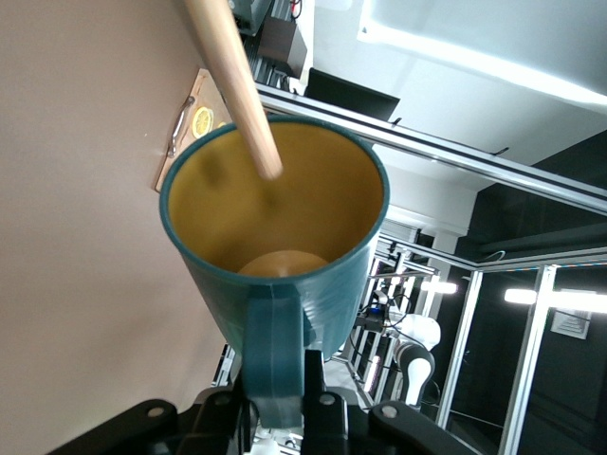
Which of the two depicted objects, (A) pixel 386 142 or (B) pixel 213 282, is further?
(A) pixel 386 142

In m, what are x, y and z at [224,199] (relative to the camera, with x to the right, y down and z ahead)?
(-0.034, -0.013, 0.154)

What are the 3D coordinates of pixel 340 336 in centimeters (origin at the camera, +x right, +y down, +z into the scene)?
(1.4, 4.3, 15.3)

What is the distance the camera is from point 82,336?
1.785 feet

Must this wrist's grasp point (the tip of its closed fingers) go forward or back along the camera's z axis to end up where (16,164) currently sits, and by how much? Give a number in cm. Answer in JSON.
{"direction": "forward", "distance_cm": 18.0}

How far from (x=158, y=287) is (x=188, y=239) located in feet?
2.346

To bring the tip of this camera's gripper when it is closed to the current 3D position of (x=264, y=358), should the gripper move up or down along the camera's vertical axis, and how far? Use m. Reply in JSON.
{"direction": "up", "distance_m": 0.028}

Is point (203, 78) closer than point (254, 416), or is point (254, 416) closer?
point (254, 416)

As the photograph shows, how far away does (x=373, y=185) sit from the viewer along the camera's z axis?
0.139 metres

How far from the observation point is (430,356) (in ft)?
3.580

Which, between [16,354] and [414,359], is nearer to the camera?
[16,354]

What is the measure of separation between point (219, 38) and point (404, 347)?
45.40 inches

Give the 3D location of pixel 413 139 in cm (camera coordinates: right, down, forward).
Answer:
(24.0, -20.7, 82.7)

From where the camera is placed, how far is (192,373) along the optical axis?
1.344m

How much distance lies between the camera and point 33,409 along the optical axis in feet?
1.582

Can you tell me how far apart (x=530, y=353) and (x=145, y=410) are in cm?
151.8

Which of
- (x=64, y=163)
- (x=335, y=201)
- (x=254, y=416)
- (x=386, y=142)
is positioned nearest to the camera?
(x=254, y=416)

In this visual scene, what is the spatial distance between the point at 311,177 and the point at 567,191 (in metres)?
0.815

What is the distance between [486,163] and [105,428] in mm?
837

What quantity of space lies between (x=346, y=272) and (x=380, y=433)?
47mm

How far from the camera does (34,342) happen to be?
44.5 centimetres

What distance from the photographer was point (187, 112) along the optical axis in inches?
25.80

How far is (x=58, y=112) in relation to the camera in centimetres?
37.4

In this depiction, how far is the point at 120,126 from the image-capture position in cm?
48.4

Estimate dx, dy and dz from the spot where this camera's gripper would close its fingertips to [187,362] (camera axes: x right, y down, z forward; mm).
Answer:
(-390, 378, 1065)

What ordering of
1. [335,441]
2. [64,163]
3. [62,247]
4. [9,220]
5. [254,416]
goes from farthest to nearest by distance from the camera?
[62,247] > [64,163] > [9,220] > [254,416] > [335,441]

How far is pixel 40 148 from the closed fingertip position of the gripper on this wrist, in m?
0.357
